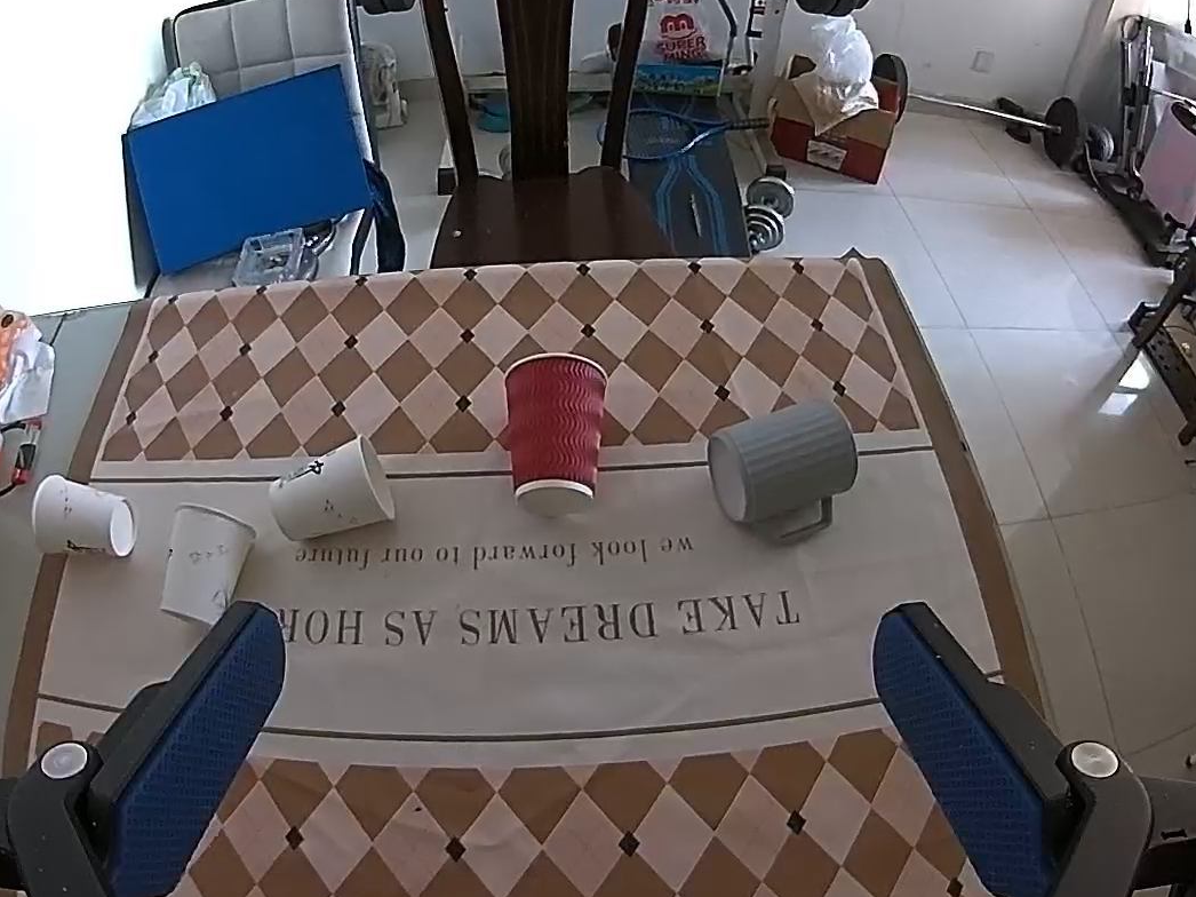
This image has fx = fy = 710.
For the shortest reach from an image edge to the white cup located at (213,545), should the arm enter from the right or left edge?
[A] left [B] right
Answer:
A
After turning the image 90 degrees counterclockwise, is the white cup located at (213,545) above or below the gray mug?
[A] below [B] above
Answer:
A
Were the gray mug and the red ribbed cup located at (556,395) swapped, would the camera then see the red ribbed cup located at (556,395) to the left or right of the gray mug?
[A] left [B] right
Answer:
B
